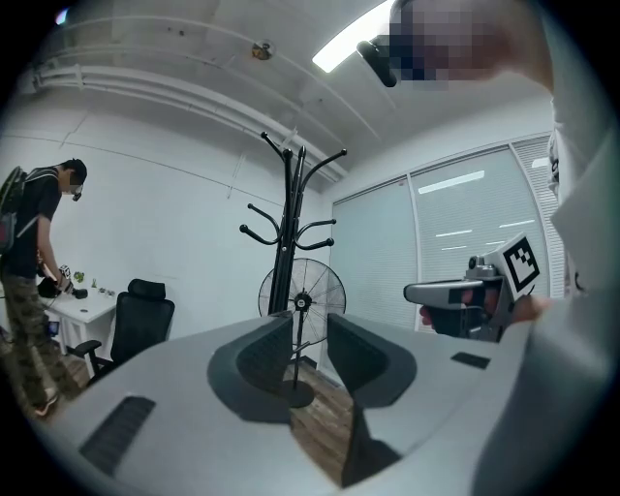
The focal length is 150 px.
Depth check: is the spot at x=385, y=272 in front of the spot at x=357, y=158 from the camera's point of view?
Yes.
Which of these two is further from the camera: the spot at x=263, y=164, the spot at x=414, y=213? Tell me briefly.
I think the spot at x=263, y=164.
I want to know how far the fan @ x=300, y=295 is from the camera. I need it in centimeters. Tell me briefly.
Its depth is about 124 centimeters.
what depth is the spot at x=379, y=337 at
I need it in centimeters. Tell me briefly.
Somewhere near 7 centimeters.
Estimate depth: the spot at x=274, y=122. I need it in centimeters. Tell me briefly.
Roughly 124 centimeters.
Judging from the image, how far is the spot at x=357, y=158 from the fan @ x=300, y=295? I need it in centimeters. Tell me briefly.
Around 202 centimeters.
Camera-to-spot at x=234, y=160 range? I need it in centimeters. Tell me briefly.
It's roughly 155 centimeters from the lens.
